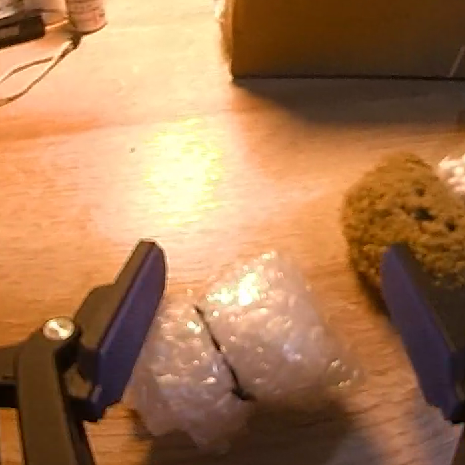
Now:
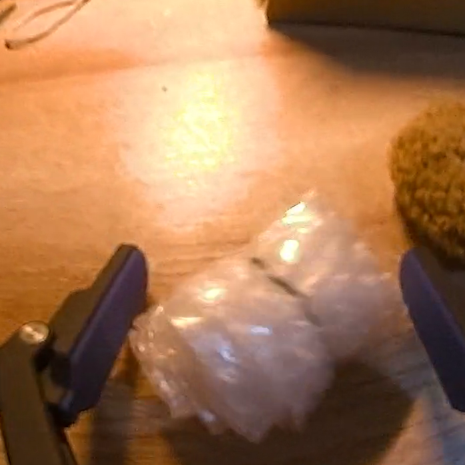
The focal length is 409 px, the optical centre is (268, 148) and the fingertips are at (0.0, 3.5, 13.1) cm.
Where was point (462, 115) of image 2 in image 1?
[412, 169]
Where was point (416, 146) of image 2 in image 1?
[363, 204]
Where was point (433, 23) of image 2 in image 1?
[394, 69]
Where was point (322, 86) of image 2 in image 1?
[282, 142]
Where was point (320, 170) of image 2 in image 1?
[276, 227]
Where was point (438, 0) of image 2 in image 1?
[398, 48]
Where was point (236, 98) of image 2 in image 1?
[199, 158]
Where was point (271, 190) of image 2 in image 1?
[229, 247]
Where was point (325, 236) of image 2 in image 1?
[281, 285]
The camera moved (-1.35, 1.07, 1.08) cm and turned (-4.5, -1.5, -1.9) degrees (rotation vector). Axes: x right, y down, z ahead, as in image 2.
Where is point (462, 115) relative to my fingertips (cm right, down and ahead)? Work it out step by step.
In image 1: (412, 169)
Lens distortion: too large to triangulate
Depth ~ 14.8 cm
Right of the camera ~ 7.7 cm
Down from the camera ~ -1.3 cm
Offset = (right, down, depth) - fingertips = (7.7, -1.3, 14.8) - (0.0, 3.5, 13.1) = (7.7, -4.8, 1.7) cm
Between the fingers? no
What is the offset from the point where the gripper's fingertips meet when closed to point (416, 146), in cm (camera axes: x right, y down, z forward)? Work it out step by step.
In image 1: (363, 204)
Lens distortion: too large to triangulate
Depth ~ 13.7 cm
Right of the camera ~ 5.2 cm
Down from the camera ~ 0.0 cm
Offset = (right, down, depth) - fingertips = (5.2, 0.0, 13.7) - (0.0, 3.5, 13.1) = (5.2, -3.5, 0.6) cm
Between the fingers? no
